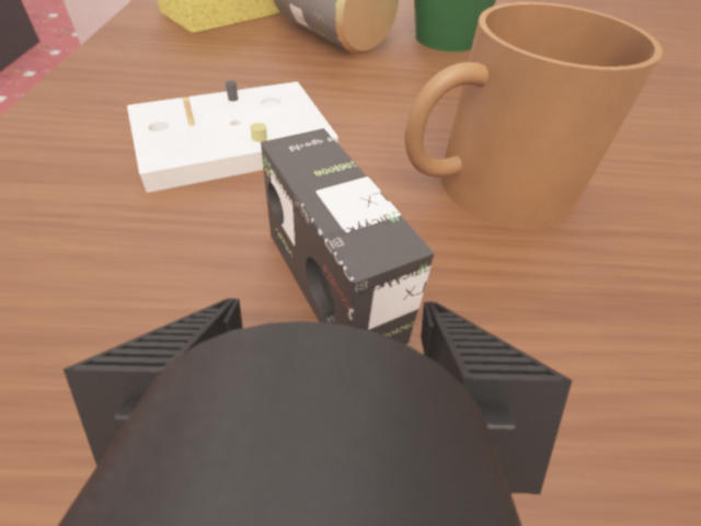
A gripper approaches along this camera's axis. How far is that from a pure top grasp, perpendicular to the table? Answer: 43 degrees
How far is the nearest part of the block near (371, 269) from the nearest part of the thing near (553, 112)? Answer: 0.04 metres
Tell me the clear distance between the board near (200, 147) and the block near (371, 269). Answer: 0.06 metres
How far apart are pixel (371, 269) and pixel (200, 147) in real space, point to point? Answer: 0.17 metres
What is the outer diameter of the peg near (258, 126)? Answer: 0.01 metres
